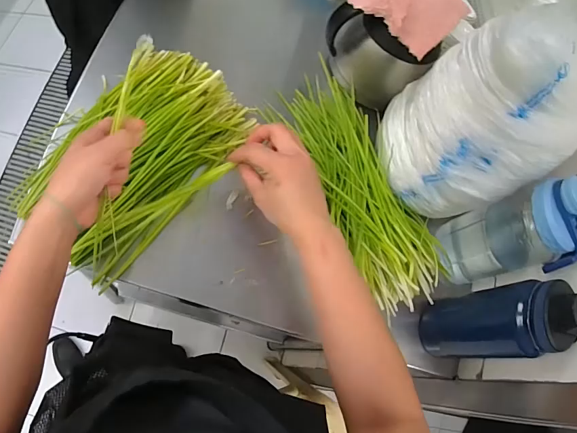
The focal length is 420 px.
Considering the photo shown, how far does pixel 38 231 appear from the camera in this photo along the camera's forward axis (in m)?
0.28

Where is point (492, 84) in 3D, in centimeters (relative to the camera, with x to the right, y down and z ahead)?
(17.2, -10.9, 30.2)

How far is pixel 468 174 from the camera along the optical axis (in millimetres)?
407

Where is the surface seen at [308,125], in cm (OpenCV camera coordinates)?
(2.8, -11.5, 52.5)

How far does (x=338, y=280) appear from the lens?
1.265 ft

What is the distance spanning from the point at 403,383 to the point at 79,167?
332 millimetres

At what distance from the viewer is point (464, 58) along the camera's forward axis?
330mm

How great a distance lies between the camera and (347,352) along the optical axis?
37.0cm

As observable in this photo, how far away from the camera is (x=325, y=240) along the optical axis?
0.39m

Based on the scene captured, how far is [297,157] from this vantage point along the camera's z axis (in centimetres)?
39.5

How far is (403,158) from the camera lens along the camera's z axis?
481mm

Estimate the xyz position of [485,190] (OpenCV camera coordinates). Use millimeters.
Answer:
(214, -33, 413)

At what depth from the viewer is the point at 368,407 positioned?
1.123ft
